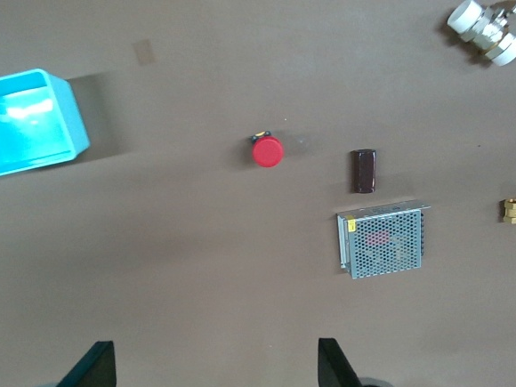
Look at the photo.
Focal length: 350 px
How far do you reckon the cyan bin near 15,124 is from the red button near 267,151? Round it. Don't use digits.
thirty-six centimetres
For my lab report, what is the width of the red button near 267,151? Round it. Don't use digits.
four centimetres
